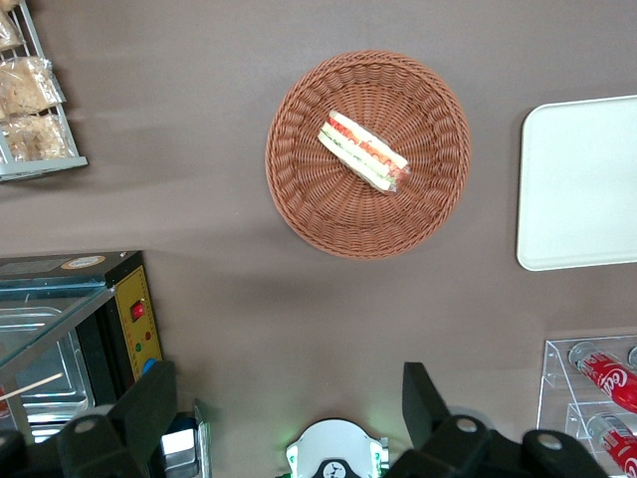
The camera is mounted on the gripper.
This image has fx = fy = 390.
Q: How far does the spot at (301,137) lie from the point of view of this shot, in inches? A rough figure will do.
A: 23 inches
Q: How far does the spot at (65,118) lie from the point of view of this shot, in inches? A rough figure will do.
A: 23 inches
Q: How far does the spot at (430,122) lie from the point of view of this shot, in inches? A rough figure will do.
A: 23 inches
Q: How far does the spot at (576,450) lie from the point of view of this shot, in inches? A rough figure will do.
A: 4 inches
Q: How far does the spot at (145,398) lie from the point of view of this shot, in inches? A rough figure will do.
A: 5 inches
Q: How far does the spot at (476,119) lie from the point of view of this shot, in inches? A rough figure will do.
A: 23 inches
